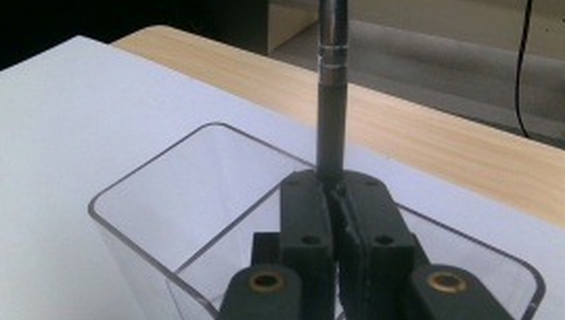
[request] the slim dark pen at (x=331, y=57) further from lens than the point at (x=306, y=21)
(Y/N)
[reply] N
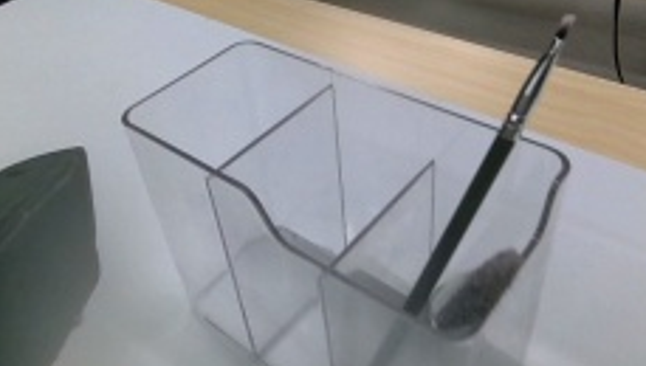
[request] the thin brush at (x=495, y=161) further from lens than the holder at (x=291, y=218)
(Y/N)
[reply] N
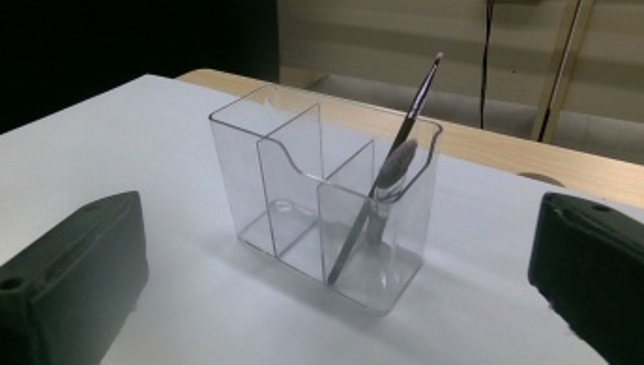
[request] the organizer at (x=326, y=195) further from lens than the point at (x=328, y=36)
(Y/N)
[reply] N
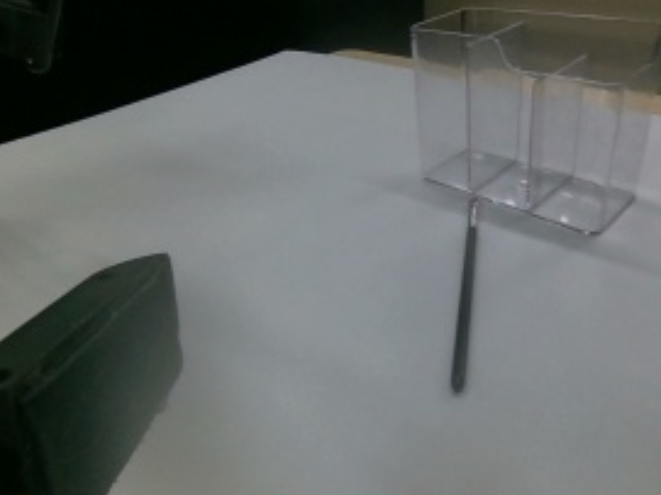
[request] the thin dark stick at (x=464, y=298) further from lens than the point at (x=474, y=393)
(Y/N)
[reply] Y
